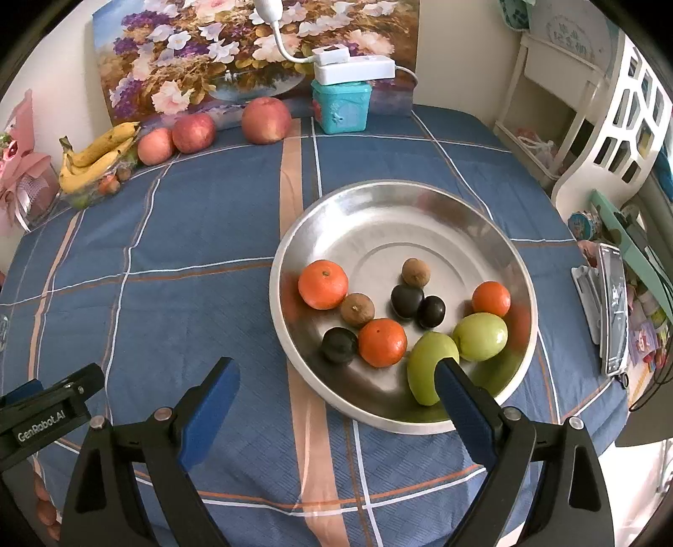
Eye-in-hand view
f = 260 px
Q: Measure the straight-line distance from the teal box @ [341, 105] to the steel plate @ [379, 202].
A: 7.8 in.
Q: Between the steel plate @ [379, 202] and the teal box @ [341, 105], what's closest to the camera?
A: The steel plate.
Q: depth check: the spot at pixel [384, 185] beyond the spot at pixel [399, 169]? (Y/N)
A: N.
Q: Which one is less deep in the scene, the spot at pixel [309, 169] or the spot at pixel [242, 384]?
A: The spot at pixel [242, 384].
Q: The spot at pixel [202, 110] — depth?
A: 13.8 in.
